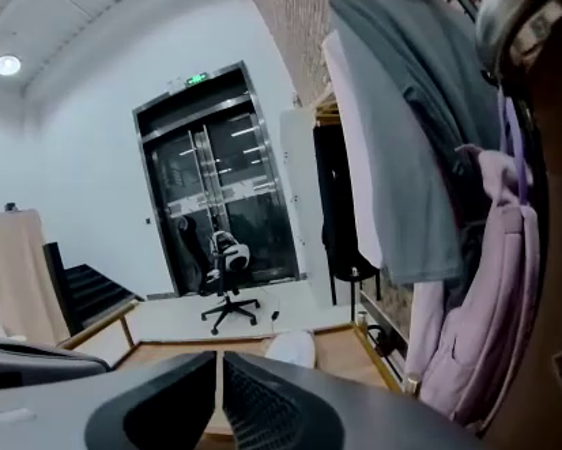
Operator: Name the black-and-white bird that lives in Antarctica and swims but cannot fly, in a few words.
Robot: Penguin
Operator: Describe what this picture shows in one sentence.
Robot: A tilted wide-angle view of a white-walled room with dark glass double doors, an office chair in front of them, clothes and a pink bag hanging on the right, and dark gripper fingers at the bottom.
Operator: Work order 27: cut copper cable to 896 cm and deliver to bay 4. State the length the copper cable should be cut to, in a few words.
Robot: 896 cm
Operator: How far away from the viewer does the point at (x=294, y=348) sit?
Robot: 1.3 feet.
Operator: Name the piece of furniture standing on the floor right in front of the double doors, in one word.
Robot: Chair
